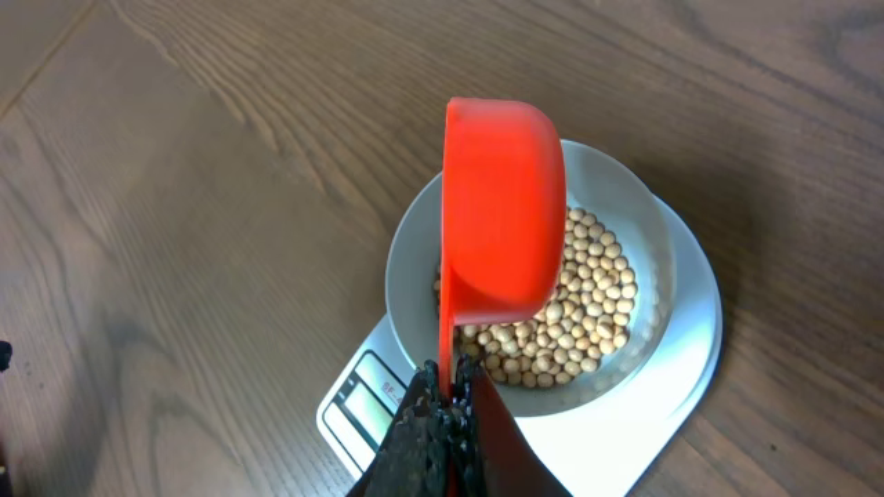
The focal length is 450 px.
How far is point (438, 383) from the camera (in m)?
0.089
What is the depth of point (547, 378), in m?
0.199
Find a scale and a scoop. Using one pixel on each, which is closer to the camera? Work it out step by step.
Scale: pixel (597, 442), depth: about 19.7 cm
Scoop: pixel (504, 163), depth: about 9.6 cm
Depths: 9.6 < 19.7
Closer to the camera: scoop
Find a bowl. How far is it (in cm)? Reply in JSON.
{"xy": [605, 191], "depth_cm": 19.1}
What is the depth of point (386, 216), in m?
0.319
